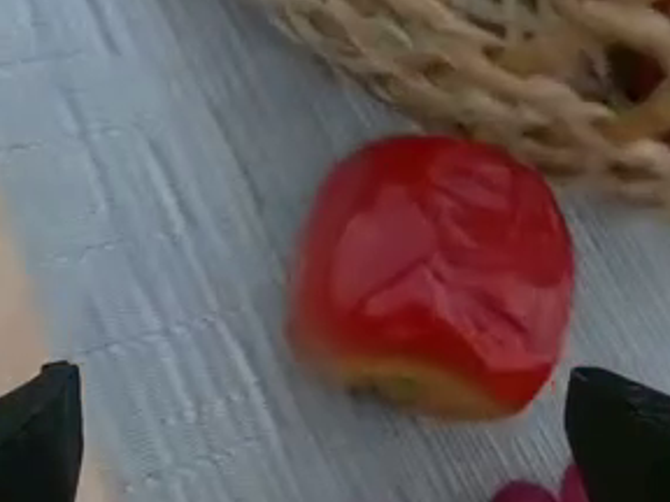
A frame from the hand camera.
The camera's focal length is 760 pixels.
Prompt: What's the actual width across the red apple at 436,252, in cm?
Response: 6 centimetres

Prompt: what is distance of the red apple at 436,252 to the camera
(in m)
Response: 0.14 metres

